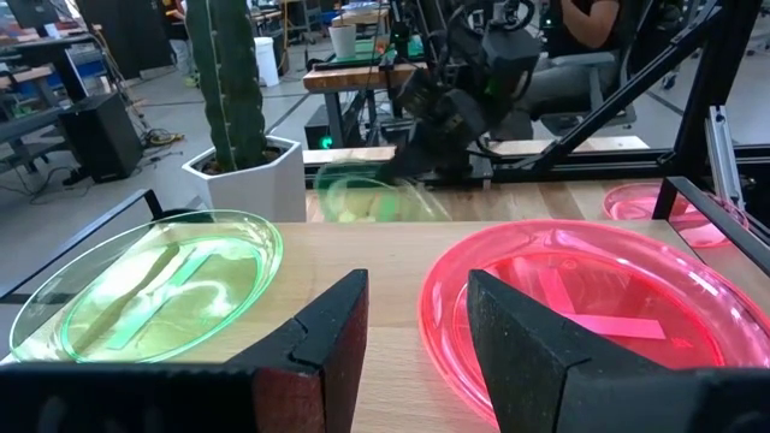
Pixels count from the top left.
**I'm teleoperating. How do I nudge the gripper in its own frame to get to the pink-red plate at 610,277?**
12.2 cm right, 5.5 cm down, 10.8 cm forward

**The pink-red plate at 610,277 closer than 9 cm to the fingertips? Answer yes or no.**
no

